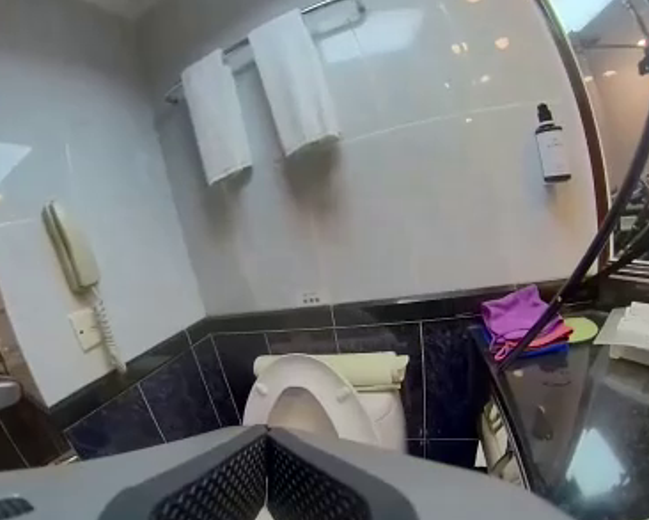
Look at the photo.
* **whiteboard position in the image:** Not in this picture.
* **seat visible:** Yes.
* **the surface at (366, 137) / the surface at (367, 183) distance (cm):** 11.1
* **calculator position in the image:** Not visible.
